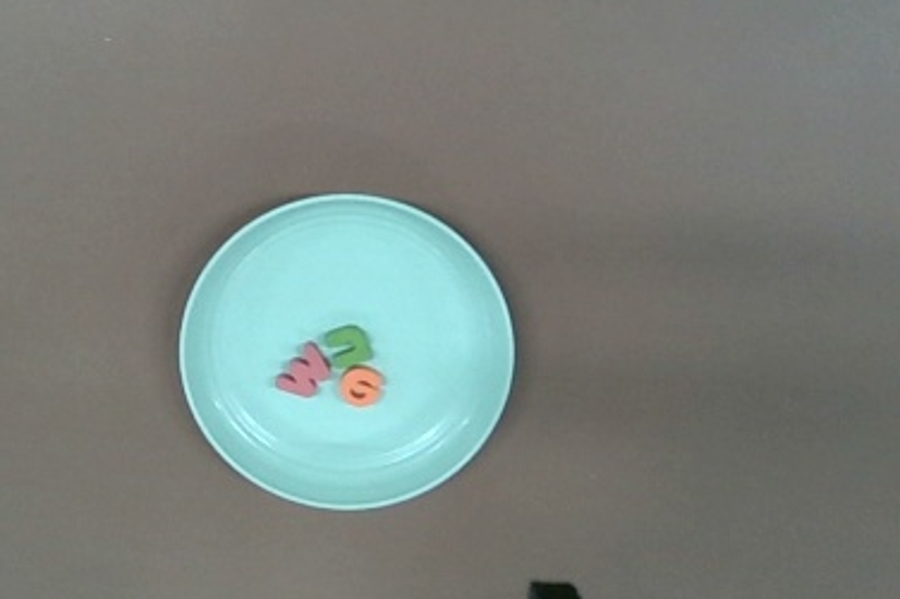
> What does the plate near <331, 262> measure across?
About 197 mm.
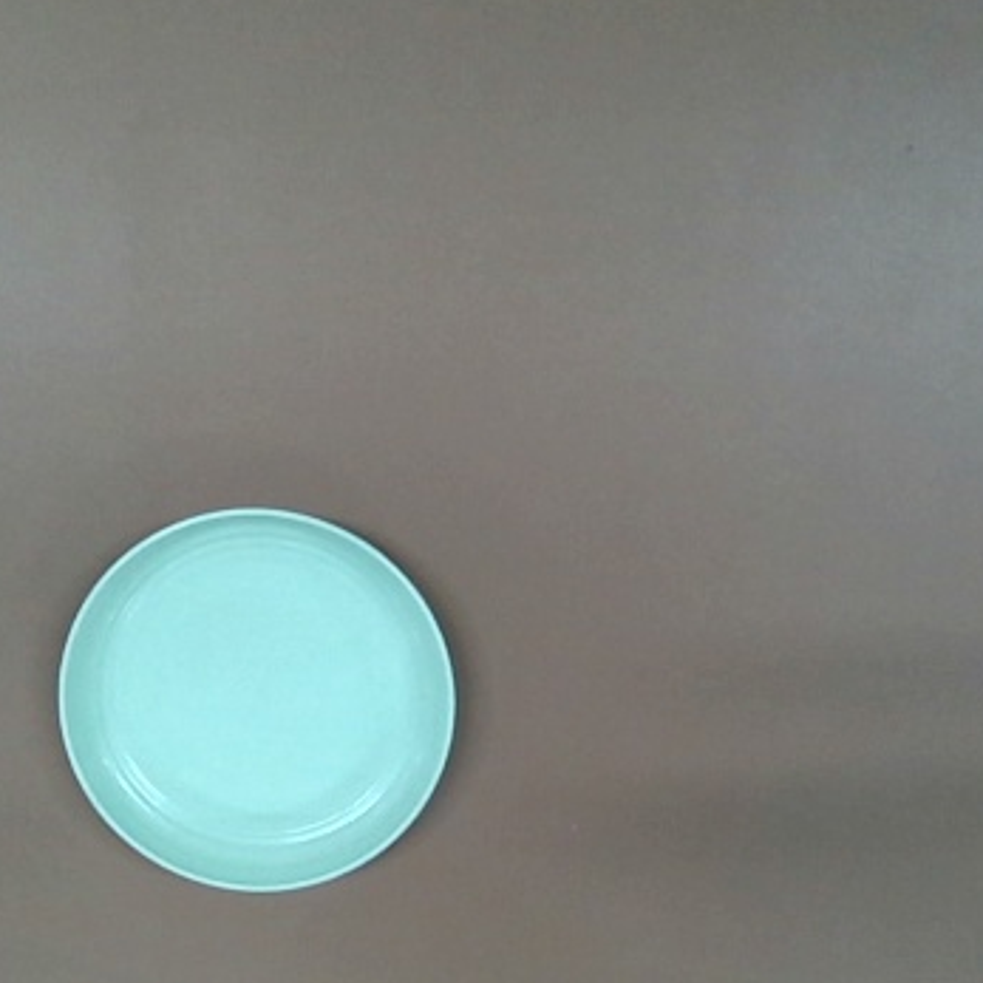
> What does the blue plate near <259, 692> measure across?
About 198 mm.
